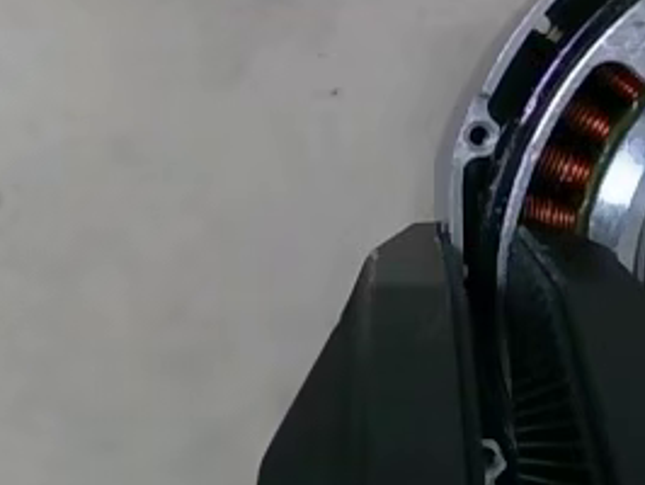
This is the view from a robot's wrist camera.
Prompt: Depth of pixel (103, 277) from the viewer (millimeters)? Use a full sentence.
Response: The range from the camera to pixel (103, 277) is 125 mm.

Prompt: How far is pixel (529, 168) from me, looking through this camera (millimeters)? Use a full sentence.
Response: Pixel (529, 168) is at a depth of 92 mm.

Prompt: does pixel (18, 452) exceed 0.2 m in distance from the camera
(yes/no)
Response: No

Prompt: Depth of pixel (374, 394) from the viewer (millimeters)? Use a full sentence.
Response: The z-distance from the camera to pixel (374, 394) is 69 mm.

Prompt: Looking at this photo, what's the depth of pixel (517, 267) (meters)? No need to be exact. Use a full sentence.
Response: Pixel (517, 267) lies at roughly 0.09 m from the camera.

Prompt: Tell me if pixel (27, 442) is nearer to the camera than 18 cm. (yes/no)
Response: Yes

